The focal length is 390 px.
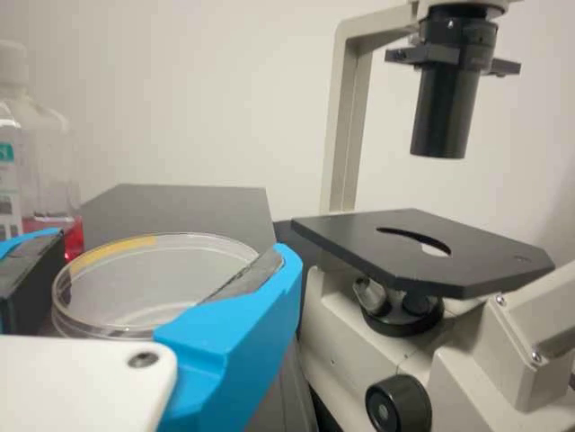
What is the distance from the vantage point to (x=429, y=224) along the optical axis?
0.425m

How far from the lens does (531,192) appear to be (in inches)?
44.28

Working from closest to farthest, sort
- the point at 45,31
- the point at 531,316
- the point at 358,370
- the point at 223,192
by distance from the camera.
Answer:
the point at 531,316 → the point at 358,370 → the point at 223,192 → the point at 45,31

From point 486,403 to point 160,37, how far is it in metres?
1.052

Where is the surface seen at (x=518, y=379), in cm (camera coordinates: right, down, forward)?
(15.5, 11.0, 26.6)

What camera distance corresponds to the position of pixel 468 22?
300mm

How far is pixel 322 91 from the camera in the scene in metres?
1.084

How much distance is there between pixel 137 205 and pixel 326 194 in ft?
0.845

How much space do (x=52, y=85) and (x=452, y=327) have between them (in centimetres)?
110.3

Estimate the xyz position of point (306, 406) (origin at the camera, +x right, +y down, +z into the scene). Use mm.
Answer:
(9, 89, 184)

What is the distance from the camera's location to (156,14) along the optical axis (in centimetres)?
99.9

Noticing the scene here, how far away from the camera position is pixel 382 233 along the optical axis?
38.0 centimetres

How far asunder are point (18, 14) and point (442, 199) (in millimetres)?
1208

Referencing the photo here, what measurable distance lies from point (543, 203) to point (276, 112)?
2.643 feet

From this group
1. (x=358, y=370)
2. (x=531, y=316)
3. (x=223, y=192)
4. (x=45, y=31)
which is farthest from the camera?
(x=45, y=31)

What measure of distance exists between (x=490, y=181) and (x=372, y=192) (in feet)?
1.083

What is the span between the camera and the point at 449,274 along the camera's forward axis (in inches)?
11.40

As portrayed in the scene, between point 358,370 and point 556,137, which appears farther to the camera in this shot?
point 556,137

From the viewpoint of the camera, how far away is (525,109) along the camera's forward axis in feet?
3.452

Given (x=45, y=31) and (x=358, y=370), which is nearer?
(x=358, y=370)

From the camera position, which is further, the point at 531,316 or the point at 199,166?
the point at 199,166

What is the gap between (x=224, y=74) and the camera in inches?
41.31

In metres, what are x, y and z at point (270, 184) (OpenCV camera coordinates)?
(-0.051, -0.088, 1.139)
